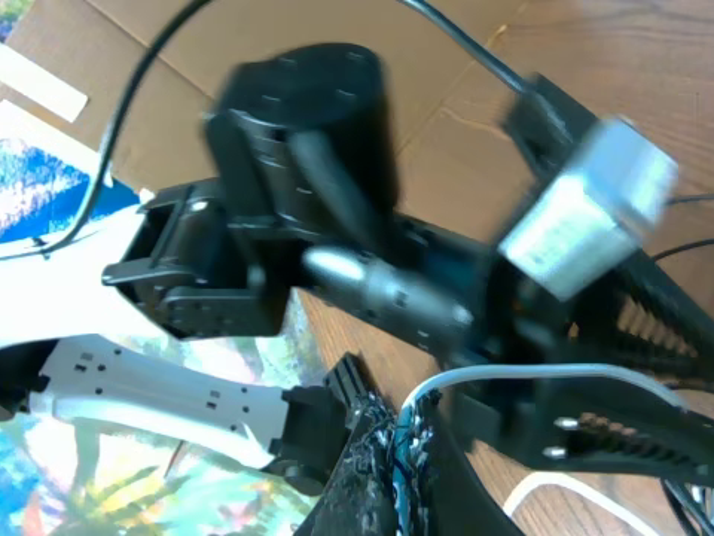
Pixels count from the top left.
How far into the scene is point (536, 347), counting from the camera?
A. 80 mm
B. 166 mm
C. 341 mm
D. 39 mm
B.
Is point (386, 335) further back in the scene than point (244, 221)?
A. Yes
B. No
A.
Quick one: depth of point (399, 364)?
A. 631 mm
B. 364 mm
A.
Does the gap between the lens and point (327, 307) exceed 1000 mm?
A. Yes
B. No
B.
